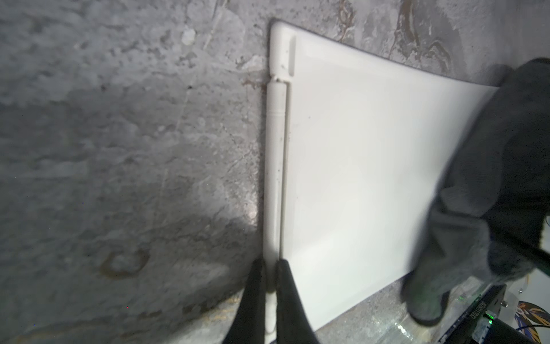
**Question:** How far is the white stylus at x=275, y=164 from the fingertips, broken down into sideways, up-down and forward-back?
**Answer:** 1 millimetre to the right, 54 millimetres up and 5 millimetres forward to get there.

